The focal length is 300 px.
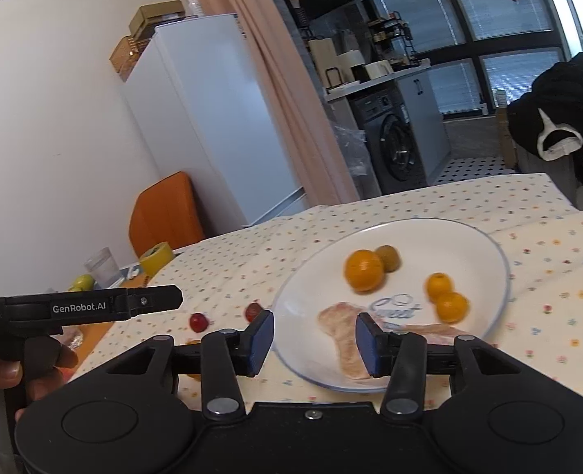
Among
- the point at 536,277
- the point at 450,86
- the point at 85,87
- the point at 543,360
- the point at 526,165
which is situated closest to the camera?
the point at 543,360

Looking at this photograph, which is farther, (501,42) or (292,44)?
(501,42)

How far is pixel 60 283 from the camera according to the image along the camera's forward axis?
1086 mm

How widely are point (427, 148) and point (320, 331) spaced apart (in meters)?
2.230

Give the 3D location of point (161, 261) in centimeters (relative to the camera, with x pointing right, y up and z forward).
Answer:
(-28.3, -5.1, 62.2)

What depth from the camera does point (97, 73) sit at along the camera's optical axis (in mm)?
1141

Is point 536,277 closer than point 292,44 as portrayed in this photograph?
Yes

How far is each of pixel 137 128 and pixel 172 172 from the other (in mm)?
340

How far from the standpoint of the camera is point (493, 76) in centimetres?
188.3

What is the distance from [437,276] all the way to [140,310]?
227 millimetres

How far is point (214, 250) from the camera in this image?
0.614 metres

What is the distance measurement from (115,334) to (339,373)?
429mm

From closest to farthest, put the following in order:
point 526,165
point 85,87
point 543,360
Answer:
point 543,360, point 526,165, point 85,87

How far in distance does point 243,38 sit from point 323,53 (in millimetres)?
600

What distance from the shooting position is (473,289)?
217 mm

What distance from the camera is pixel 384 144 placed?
1703mm

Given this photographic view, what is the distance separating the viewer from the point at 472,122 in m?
2.145

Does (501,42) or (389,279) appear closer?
(389,279)

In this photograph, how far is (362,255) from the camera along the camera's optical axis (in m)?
0.288

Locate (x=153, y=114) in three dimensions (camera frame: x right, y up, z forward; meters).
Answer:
(-0.612, 0.534, 1.164)

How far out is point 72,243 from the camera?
1.141m

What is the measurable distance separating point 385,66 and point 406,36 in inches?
31.84

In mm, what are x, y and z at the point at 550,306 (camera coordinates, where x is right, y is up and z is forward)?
(201, -53, 169)
